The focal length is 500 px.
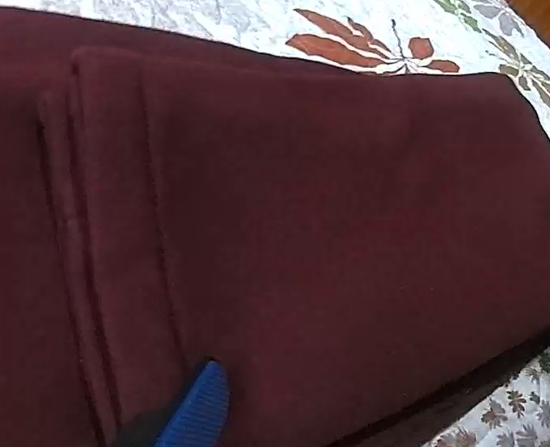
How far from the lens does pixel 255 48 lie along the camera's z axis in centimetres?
26.4

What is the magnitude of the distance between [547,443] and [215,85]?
21.8 centimetres

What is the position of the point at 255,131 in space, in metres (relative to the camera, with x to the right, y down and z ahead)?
(-0.008, -0.035, 0.187)

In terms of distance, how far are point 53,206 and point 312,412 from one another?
0.101 meters

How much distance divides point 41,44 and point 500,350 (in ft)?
0.739

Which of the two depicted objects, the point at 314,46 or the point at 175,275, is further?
the point at 314,46

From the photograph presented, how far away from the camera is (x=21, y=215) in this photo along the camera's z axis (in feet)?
0.444

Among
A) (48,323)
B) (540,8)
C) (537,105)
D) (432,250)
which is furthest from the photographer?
(540,8)

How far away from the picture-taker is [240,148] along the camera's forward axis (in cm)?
18.1

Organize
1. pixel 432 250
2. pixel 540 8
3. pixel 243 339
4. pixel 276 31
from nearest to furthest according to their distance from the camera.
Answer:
pixel 243 339, pixel 432 250, pixel 276 31, pixel 540 8

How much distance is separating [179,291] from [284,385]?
0.042m

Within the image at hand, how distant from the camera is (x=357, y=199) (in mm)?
193

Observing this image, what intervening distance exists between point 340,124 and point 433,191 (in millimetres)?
52

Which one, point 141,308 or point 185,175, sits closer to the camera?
point 141,308

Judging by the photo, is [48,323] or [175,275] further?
[175,275]

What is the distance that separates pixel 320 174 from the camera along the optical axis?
0.627 feet

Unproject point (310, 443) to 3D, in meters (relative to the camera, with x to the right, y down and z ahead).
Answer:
(0.008, 0.067, 0.141)

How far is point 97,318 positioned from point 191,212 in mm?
46

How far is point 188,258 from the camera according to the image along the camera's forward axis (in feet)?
0.502

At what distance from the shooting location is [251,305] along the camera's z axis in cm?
15.4

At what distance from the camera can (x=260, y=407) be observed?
0.139 metres

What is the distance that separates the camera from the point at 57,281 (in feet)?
0.436

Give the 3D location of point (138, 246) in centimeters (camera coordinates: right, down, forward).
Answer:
(-4.2, 0.7, 14.7)
